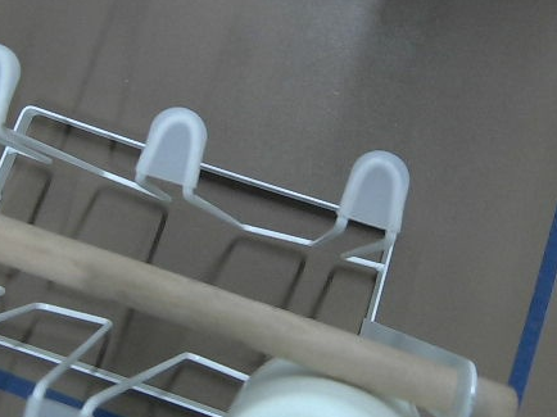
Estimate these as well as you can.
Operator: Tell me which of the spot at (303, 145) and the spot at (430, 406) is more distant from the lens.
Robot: spot at (303, 145)
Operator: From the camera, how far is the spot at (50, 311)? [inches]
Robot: 13.3
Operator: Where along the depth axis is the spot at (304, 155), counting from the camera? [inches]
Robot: 14.0
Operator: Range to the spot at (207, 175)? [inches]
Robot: 13.8
